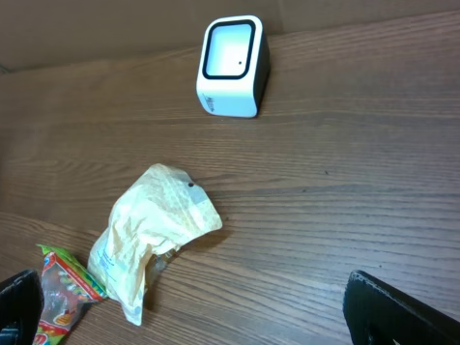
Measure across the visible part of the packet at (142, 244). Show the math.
True size ≈ 18.2 cm
Endpoints: (106, 289), (193, 184)
Apparent size = √((193 - 106)² + (289 - 184)²) = 136 px
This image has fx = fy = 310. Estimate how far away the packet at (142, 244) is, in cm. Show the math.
Distance = focal length · true size / apparent size = 310 · 18.2 / 136 = 41.5 cm
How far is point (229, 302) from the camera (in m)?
0.38
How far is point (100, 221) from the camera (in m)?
0.52
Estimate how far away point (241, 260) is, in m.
0.39
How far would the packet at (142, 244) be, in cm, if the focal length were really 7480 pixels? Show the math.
Distance = focal length · true size / apparent size = 7480 · 18.2 / 136 = 1001.0 cm
